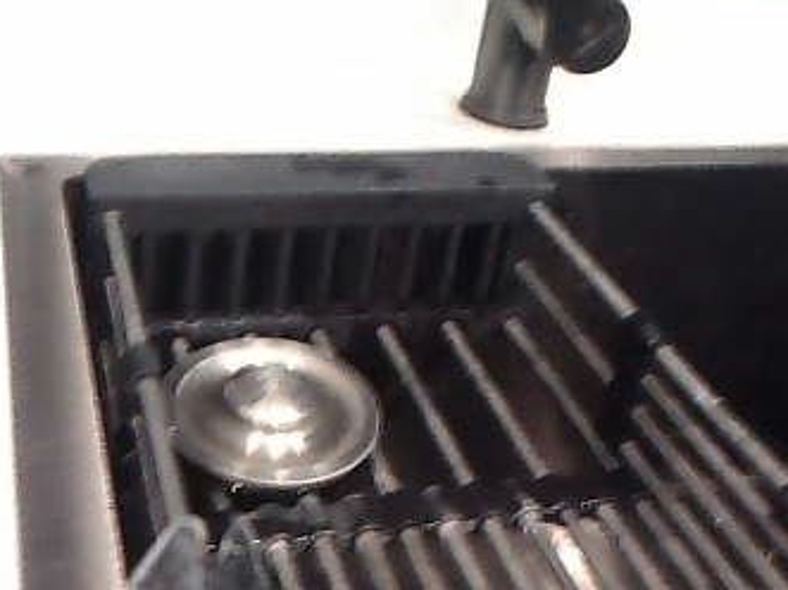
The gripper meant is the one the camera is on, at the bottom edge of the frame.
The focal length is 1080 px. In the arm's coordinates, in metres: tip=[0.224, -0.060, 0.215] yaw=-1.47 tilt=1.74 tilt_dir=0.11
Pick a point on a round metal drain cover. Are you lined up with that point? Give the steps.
Round metal drain cover: pixel (277, 405)
Where the gripper would land, going straight down: below the image
Gap right in the image: about 0.005 m
Gap up in the image: about 0.276 m
Image right, in the arm's axes = (cos(yaw), sin(yaw)) = (cos(-1.47), sin(-1.47)) = (0.101, -0.995)
Image up, in the arm's axes = (-sin(yaw), cos(yaw)) = (0.995, 0.101)
Move = gap right * image right + gap up * image up = 0.005 * (0.101, -0.995) + 0.276 * (0.995, 0.101) = (0.275, 0.023) m
Target = tip + move = (0.224, -0.060) + (0.275, 0.023) = (0.499, -0.037) m
Distance to move = sqrt(0.275^2 + 0.023^2) = 0.276 m
Lined up (within 0.02 m)? 0.276 >= 0.02, so no
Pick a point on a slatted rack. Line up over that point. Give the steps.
Slatted rack: pixel (486, 493)
Where the gripper would land, going straight down: below the image
Gap right in the image: about 0.085 m
Gap up in the image: about 0.260 m
Image right, in the arm's axes = (cos(yaw), sin(yaw)) = (cos(-1.47), sin(-1.47)) = (0.101, -0.995)
Image up, in the arm's axes = (-sin(yaw), cos(yaw)) = (0.995, 0.101)
Move = gap right * image right + gap up * image up = 0.085 * (0.101, -0.995) + 0.260 * (0.995, 0.101) = (0.267, -0.058) m
Target = tip + move = (0.224, -0.060) + (0.267, -0.058) = (0.491, -0.118) m
Distance to move = sqrt(0.267^2 + (-0.058)^2) = 0.273 m
Already lined up (within 0.02 m)? 0.273 >= 0.02, so no
